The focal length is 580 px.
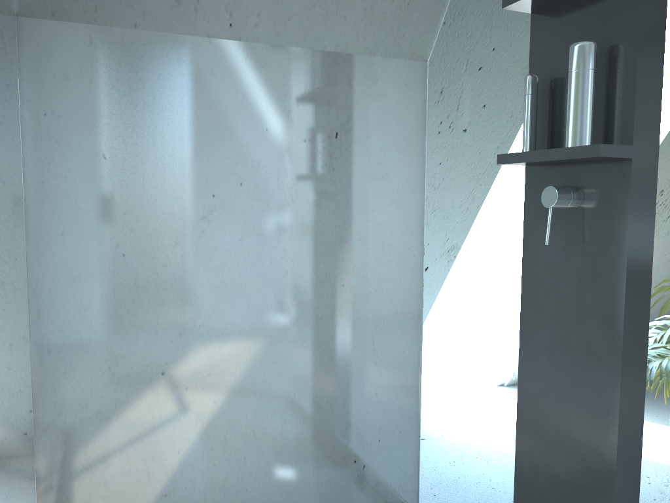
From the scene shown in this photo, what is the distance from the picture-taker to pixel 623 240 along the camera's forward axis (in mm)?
952

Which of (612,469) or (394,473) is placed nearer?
(612,469)

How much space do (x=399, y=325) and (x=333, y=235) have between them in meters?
0.33

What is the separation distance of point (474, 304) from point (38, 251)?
1015 millimetres

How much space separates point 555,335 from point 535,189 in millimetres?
283

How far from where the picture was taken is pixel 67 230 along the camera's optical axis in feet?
4.24

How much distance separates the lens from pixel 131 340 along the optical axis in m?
1.36

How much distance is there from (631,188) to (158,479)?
1.22 metres

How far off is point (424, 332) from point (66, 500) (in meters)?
0.99

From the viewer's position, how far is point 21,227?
46.9 inches

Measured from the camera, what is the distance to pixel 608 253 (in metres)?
0.98

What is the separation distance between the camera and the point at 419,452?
5.58 feet

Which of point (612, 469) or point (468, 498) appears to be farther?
point (468, 498)

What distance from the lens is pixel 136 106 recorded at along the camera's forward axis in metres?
1.32

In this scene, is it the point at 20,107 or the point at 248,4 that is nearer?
the point at 20,107

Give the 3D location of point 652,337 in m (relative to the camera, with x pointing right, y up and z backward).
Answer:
(0.54, -0.14, -0.98)

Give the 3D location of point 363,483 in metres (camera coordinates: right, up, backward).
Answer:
(0.08, -0.66, -1.64)

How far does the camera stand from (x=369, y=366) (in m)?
1.61

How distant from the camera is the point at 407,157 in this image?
1.61 meters

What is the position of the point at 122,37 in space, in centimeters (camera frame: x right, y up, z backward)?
(-48, 48, -130)

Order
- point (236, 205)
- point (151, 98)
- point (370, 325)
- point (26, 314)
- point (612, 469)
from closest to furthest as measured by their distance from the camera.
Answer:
1. point (612, 469)
2. point (26, 314)
3. point (151, 98)
4. point (236, 205)
5. point (370, 325)

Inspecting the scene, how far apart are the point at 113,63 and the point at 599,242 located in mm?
1075

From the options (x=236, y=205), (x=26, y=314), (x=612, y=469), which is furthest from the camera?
(x=236, y=205)
